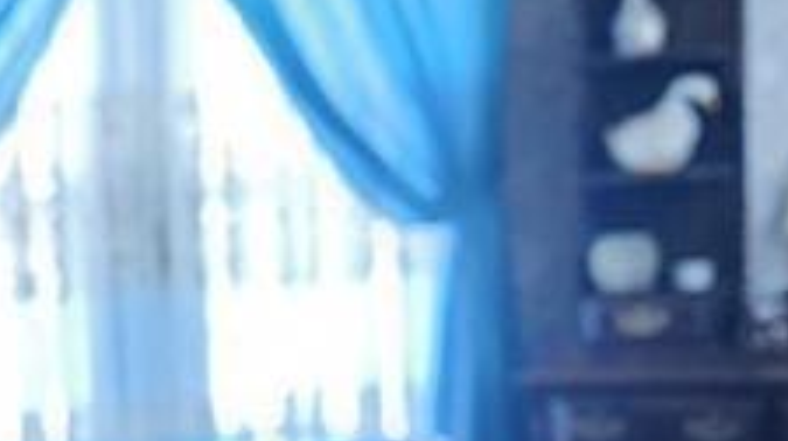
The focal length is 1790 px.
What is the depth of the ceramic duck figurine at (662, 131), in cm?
459.4
